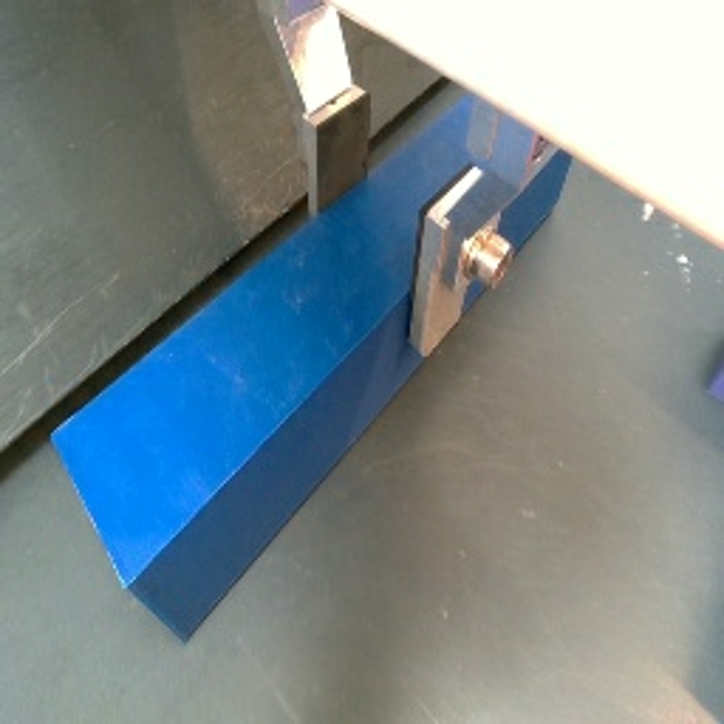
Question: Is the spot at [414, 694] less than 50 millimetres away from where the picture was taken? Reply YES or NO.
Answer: NO

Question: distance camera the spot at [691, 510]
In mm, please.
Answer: 136 millimetres

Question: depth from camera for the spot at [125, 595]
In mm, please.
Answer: 124 millimetres

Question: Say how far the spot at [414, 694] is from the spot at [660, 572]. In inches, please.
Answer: 3.0 inches

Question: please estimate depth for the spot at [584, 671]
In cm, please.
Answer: 11.5 centimetres

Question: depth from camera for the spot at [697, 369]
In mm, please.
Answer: 161 millimetres

